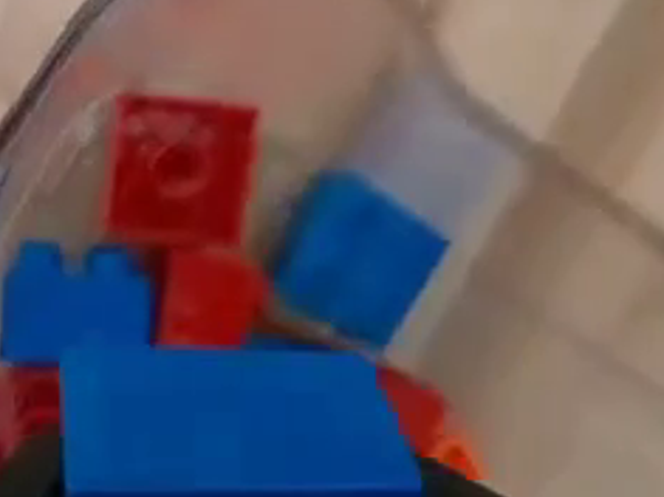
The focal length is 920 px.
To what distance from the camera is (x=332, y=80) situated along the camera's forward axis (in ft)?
0.782

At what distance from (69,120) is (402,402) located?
104 mm

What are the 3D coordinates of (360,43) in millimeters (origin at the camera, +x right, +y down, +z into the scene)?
(5, -51, 239)

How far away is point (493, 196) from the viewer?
257 mm

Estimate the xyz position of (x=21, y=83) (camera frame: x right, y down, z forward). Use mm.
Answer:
(-74, -40, 212)

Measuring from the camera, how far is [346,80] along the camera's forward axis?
239 millimetres

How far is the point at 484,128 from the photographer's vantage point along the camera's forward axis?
0.253 metres

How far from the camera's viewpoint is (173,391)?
8.7cm

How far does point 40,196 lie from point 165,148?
1.57 inches

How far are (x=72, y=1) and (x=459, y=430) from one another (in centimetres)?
15.2

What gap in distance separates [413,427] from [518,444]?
57 mm

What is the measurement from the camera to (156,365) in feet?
0.294

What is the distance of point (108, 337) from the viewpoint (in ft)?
0.600

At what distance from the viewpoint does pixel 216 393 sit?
0.087 m

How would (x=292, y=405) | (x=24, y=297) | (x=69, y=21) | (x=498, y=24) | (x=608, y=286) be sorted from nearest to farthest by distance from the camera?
(x=292, y=405)
(x=24, y=297)
(x=69, y=21)
(x=498, y=24)
(x=608, y=286)

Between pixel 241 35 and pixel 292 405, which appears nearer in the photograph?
pixel 292 405

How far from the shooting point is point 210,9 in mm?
226

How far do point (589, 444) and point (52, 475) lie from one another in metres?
0.218

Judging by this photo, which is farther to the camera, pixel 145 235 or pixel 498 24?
pixel 498 24

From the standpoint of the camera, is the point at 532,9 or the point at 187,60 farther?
the point at 532,9

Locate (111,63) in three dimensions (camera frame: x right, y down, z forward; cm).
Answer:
(-5.3, -4.5, 21.9)

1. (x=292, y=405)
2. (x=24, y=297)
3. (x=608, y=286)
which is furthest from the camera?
(x=608, y=286)
